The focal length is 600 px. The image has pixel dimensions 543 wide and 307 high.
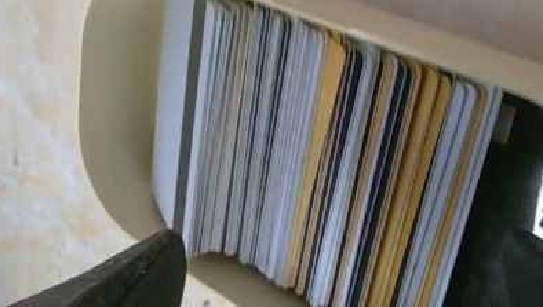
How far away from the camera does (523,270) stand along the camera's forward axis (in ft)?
0.408

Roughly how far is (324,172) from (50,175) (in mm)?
206

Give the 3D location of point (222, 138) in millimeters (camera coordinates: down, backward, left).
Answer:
(-5, -186, 14)

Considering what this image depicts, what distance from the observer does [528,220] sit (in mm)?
156

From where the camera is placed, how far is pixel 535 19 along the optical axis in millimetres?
158

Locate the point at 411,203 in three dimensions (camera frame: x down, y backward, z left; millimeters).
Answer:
(14, -165, -40)

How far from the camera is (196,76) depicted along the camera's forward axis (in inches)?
7.34

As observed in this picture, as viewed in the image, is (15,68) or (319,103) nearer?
(319,103)

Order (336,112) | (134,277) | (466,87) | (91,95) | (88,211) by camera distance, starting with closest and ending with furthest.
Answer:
(134,277)
(466,87)
(336,112)
(91,95)
(88,211)

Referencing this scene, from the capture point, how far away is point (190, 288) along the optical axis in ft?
0.922

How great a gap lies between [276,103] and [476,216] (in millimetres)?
66

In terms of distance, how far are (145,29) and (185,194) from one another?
0.214ft

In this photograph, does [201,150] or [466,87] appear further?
[201,150]

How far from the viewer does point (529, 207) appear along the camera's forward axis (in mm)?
155

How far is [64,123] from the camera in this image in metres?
0.316

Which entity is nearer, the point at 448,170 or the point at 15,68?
the point at 448,170

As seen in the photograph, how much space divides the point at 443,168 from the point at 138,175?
129mm

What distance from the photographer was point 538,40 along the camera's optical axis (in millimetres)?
159

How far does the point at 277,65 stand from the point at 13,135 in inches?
8.91

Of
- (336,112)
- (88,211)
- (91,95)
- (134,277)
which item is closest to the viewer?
(134,277)

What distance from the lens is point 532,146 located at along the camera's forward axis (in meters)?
0.151

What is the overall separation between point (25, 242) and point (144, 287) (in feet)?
0.906

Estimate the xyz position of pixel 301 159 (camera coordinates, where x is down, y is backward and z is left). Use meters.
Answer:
(0.002, -0.178, -0.009)
